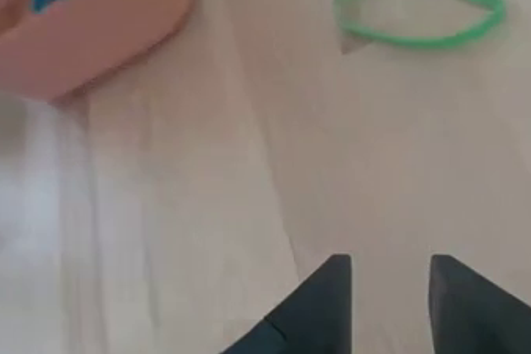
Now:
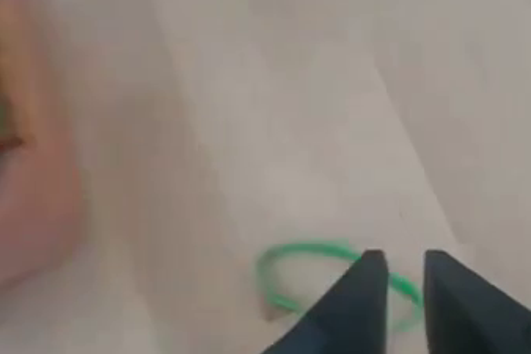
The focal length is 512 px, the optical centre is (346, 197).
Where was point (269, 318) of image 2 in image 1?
[345, 51]
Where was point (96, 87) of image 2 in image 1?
out of view
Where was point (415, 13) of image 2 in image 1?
out of view
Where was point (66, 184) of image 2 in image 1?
out of view
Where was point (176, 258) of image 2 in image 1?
[267, 15]
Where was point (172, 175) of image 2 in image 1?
out of view
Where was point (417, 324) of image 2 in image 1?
[502, 28]
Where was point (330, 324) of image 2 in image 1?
on the gripper
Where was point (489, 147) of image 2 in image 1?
out of view
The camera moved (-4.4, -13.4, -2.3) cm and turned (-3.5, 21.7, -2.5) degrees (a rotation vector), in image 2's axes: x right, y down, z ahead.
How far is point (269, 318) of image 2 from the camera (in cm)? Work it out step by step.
In image 1: (345, 51)
Lens distortion: small
Without the rotation = (345, 51) rotated by (3.5, -21.7, 2.5) degrees = (147, -1)
Disparity in y = -1 - 318 = -319 px
Pixels from centre = -1 - 197 = -198 px
Depth = (focal length · move down - pixels from centre · move ahead) / disparity = (512 · (-13.4) - (-198) · (-2.3)) / (-319) = (-6860.8 - 455.4) / (-319) = -7316.2 / (-319) = 22.9 cm
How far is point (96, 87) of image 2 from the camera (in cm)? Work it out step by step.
In image 1: out of view, so can't triangulate
Depth by eye ≈ 25.6 cm
